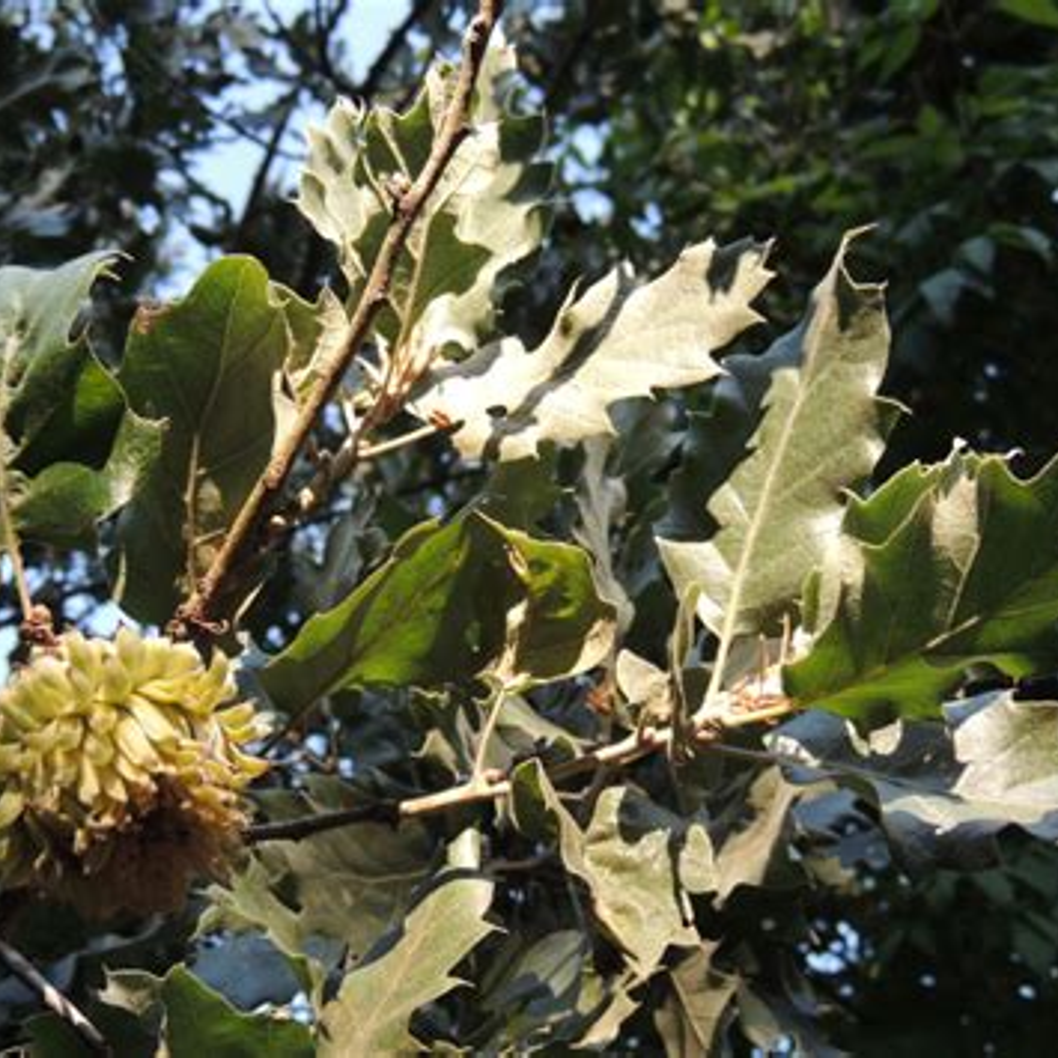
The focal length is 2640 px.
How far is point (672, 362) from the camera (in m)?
0.44
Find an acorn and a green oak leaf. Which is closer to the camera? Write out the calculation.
Acorn: pixel (114, 773), depth ≈ 38.4 cm
Green oak leaf: pixel (782, 457), depth ≈ 45.1 cm
Comparison: 38.4 < 45.1
Closer to the camera: acorn
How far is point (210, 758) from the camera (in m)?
0.39
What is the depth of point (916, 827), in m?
0.41
